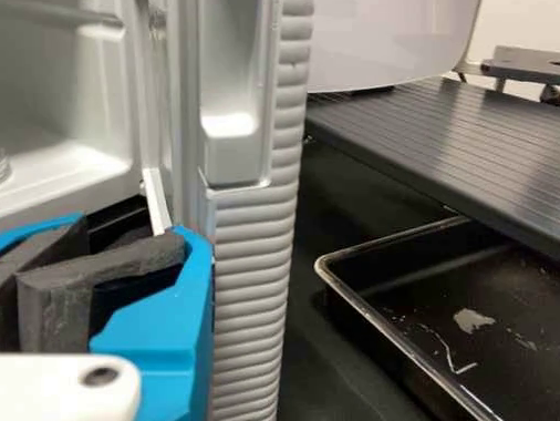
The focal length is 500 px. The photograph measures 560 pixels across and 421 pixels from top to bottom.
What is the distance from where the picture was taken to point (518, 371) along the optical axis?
1.377 ft

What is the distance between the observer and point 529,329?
0.469 meters

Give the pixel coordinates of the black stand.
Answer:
[465, 143]

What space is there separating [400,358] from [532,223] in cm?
15.1

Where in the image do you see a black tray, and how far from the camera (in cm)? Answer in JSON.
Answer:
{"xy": [432, 321], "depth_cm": 46.3}

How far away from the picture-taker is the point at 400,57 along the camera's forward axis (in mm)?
459

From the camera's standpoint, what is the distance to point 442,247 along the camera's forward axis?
0.532 metres

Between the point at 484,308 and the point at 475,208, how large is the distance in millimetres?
229

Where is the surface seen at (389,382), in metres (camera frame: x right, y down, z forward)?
(0.084, 0.132, 0.395)

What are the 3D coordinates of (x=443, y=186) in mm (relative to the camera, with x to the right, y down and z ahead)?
(101, -15, 315)

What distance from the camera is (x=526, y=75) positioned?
22.77 inches

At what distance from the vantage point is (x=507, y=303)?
0.502 meters

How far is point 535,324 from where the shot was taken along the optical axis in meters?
0.476

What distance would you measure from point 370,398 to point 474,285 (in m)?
0.202

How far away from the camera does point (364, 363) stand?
411 millimetres

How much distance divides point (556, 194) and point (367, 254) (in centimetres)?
19.0
